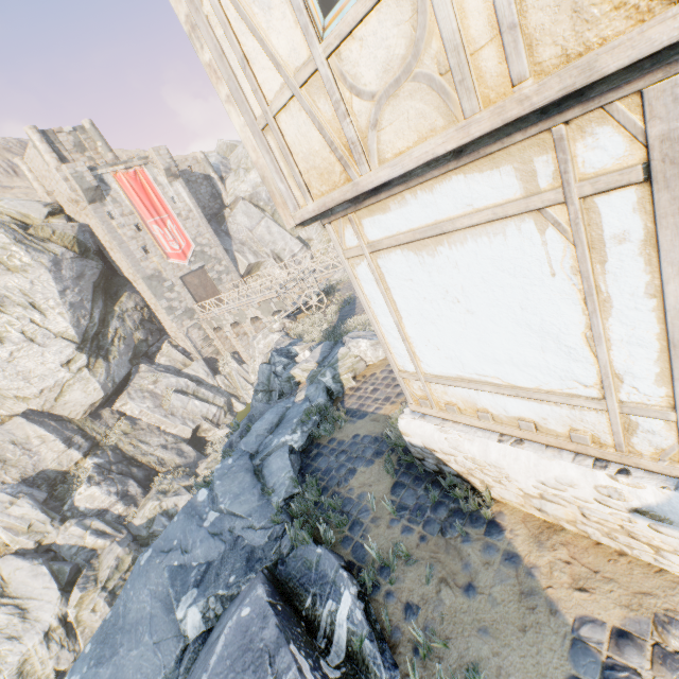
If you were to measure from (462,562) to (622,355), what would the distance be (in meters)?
2.86

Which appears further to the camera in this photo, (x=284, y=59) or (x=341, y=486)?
(x=341, y=486)

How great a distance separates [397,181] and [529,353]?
1937 mm

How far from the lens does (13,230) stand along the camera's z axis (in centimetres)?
2436

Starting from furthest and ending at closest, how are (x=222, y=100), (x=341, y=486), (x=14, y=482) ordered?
1. (x=14, y=482)
2. (x=341, y=486)
3. (x=222, y=100)

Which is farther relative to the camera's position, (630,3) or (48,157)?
(48,157)

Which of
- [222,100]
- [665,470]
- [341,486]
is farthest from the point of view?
[341,486]

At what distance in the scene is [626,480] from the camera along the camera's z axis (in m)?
2.92

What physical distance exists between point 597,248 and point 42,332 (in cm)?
3084

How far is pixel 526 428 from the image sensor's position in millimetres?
3578

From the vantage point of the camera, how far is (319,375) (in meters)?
8.51

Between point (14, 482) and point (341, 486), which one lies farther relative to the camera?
point (14, 482)

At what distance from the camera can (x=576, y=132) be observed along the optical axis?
2.00 meters

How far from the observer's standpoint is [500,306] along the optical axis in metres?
3.02

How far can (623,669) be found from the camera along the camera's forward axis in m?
2.69

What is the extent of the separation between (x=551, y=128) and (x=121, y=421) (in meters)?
30.7

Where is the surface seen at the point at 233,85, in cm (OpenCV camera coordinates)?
(-105, -254, 339)

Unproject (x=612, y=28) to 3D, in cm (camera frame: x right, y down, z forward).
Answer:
(125, -143, 156)

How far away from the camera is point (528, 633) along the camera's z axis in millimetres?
3113

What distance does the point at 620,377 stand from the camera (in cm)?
265

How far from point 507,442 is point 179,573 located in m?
5.11

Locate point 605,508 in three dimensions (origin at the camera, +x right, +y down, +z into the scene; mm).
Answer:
(2469, 1572, 3154)

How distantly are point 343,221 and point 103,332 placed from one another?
2973cm
